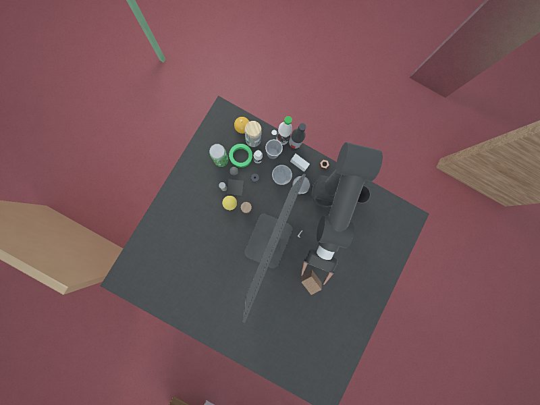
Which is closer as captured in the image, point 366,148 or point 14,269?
point 366,148

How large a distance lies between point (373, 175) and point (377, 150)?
8.2cm

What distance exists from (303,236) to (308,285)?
0.761 ft

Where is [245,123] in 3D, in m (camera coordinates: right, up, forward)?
(-0.114, 0.367, 1.224)

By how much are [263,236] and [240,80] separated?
4.528 ft

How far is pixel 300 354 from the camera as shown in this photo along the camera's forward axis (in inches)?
47.12

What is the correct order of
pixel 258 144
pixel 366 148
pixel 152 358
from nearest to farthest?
pixel 366 148 < pixel 258 144 < pixel 152 358

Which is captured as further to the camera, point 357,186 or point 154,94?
point 154,94

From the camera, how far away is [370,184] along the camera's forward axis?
1299mm

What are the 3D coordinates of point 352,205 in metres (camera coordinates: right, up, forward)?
(0.294, -0.011, 0.949)

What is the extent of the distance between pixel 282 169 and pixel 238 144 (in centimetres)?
24.0

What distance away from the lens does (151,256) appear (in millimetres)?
1203

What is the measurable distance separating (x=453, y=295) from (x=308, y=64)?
2083mm

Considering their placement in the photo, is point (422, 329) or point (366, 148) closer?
point (366, 148)

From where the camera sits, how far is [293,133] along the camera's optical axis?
114.7cm

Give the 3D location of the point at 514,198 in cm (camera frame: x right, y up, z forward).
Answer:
(175.6, 3.2, 190.2)

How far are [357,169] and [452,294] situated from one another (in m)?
1.737

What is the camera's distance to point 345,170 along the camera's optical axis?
2.839 ft

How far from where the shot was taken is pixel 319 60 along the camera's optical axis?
2.098 meters

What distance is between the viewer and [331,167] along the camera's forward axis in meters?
1.296

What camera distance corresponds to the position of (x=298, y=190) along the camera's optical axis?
862mm

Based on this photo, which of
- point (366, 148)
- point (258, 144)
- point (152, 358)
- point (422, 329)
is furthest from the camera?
point (422, 329)

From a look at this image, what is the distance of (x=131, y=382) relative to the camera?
177.7cm
